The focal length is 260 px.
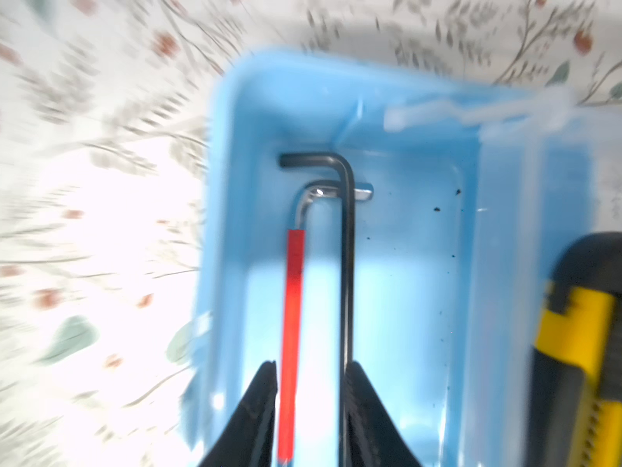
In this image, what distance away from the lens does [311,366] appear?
165 millimetres

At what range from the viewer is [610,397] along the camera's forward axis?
0.288 ft

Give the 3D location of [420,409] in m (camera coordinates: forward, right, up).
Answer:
(0.175, 0.072, -0.109)

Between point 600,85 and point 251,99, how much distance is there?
25.6 cm

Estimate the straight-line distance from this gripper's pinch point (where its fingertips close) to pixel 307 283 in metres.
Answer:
0.071

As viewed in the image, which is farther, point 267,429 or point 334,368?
point 334,368

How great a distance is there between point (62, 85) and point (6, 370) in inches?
6.07

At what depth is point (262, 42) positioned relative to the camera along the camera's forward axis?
16.0 centimetres

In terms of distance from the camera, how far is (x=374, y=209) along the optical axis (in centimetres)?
16.8

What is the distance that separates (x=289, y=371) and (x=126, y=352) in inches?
3.78

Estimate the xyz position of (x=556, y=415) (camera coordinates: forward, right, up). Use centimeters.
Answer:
(8.7, 8.2, -5.7)

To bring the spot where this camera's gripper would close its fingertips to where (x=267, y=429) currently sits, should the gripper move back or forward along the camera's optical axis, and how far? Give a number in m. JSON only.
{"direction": "back", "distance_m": 0.025}

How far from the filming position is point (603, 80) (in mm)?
189

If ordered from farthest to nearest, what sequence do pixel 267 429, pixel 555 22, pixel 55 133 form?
pixel 555 22 > pixel 55 133 > pixel 267 429

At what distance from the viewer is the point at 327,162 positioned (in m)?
0.153

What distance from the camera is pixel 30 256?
0.485ft

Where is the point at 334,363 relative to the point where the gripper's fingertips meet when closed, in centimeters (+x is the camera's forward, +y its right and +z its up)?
(7.2, 1.6, -2.8)

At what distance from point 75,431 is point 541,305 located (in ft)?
0.796

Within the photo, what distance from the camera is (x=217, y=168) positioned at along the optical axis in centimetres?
9.0

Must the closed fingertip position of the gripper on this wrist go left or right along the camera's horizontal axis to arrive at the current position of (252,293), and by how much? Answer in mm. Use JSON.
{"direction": "left", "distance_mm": 35}

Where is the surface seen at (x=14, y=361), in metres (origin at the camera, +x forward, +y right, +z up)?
(0.148, -0.167, -0.068)

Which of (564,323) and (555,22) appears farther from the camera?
(555,22)

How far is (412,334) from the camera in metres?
0.173

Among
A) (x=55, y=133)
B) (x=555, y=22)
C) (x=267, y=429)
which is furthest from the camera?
(x=555, y=22)

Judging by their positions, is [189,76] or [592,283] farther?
[189,76]

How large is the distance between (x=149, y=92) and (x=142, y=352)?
14.4cm

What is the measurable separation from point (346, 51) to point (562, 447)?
0.202 metres
